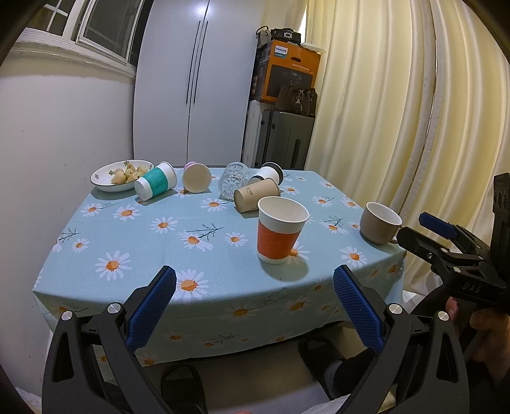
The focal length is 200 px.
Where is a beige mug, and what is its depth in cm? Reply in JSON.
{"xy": [378, 222], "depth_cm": 36.5}
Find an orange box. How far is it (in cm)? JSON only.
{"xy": [290, 76], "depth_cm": 125.8}
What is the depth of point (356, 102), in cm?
99.7
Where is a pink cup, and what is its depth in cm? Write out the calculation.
Position in the image: (196, 177)
Endpoints: (193, 193), (199, 163)
Span in pixels = √((199 − 193)² + (193 − 163)²) = 31 px
Real span ≈ 7.7 cm
Depth = focal length × real span / span in pixels = 200 × 7.7 / 31 = 49.7 cm
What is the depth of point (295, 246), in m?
0.362
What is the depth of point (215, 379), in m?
0.420
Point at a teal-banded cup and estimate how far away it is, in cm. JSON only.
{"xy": [156, 184], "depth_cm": 41.3}
